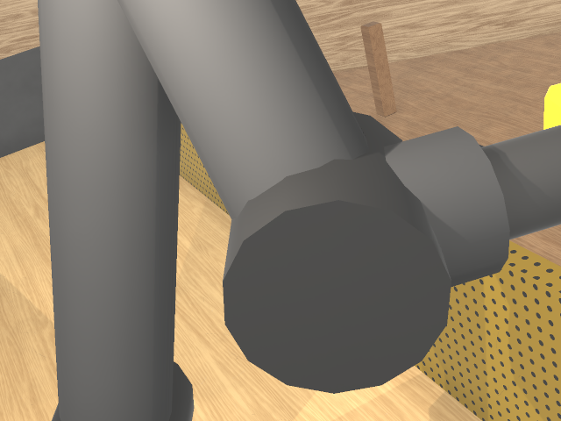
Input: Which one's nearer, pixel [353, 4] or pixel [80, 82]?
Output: pixel [80, 82]
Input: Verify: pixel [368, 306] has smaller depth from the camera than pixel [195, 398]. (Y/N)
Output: Y
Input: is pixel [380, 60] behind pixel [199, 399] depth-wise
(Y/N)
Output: Y
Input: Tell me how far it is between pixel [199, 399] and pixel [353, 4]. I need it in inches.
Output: 114.5 inches
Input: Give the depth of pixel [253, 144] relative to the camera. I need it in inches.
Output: 13.2 inches
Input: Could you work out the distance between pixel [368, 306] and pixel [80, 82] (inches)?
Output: 6.9 inches
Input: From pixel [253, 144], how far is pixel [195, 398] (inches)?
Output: 18.4 inches
